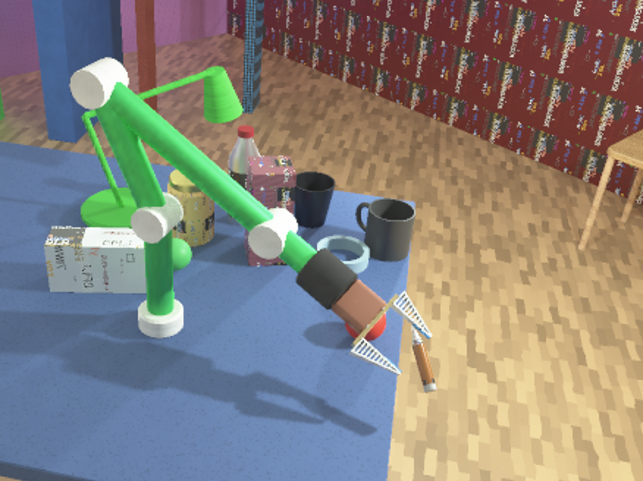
- How far is the mug seen at (388, 233) from me, looking through this camera? Round it. Spell it out.
- One hundred thirty-five centimetres
- Work out which of the cup seen at (313, 201) and the box seen at (96, 260) is closer to the camera.
- The box
- Is the spot at (184, 255) less than 300 centimetres from the camera?
- Yes
- The spot at (90, 338) is how far from the camera? Round it. Spell it out.
- One hundred twelve centimetres
